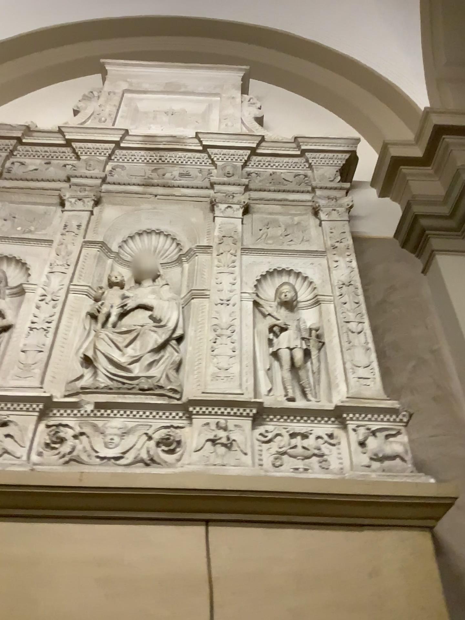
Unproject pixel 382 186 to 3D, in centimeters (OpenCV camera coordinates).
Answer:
(90, -74, 313)

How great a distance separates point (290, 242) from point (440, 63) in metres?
1.78

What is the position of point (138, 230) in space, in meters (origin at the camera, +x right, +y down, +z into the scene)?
(-0.50, -0.41, 2.71)

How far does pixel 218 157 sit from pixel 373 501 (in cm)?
212

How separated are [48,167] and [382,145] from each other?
1.95 meters

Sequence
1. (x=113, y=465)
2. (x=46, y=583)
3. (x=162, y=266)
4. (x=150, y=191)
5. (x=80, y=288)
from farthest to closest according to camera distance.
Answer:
(x=150, y=191) → (x=162, y=266) → (x=80, y=288) → (x=113, y=465) → (x=46, y=583)

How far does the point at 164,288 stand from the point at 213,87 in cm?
177

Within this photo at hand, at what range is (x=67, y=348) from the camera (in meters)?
2.16

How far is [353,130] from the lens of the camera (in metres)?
3.54

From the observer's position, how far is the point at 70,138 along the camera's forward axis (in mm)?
3018

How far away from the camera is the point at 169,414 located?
1.94 metres

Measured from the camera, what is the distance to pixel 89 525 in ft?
5.36

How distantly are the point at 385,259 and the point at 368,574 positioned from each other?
1724 millimetres

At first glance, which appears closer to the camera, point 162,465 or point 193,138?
point 162,465

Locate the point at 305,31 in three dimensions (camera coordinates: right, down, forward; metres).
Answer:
(0.52, -2.01, 3.75)

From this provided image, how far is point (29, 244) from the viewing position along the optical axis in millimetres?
2580

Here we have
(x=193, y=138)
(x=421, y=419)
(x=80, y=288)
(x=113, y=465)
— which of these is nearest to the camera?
(x=113, y=465)

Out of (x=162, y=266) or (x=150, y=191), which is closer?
(x=162, y=266)

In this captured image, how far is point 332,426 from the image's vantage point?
193cm

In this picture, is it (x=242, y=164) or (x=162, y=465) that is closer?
(x=162, y=465)

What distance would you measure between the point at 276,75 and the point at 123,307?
8.40 ft

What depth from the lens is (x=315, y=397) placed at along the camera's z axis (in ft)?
6.97

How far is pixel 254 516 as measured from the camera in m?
1.67
